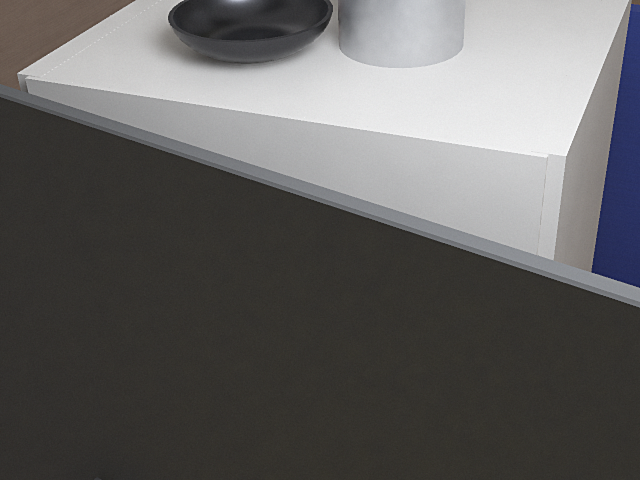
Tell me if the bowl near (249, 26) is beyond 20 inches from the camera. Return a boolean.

true

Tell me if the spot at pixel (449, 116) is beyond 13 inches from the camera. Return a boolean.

true

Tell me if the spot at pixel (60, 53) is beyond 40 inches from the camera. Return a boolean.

false

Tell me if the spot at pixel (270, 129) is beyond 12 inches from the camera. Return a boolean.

true

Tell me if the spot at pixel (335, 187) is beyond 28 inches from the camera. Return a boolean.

false

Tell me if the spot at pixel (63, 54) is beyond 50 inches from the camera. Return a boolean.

false

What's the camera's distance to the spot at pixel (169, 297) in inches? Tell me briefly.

The z-distance from the camera to the spot at pixel (169, 297) is 14.8 inches.

